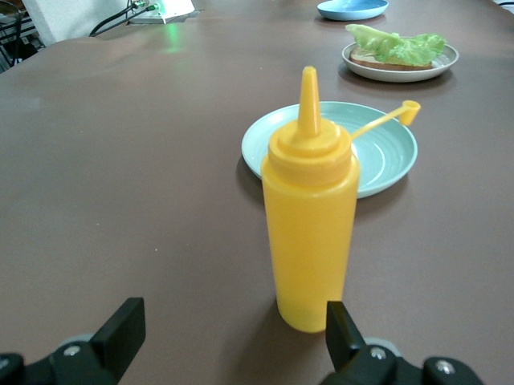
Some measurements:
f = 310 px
Say which is more distant from the camera: the mint-green plate or the lettuce. Answer: the lettuce
Could you tell me the width of the yellow plastic squeeze bottle? In cm, please. Answer: 4.5 centimetres
what is distance between the lettuce near (389, 48) and the mint-green plate near (386, 150)
In cm, please. Answer: 29.2 centimetres
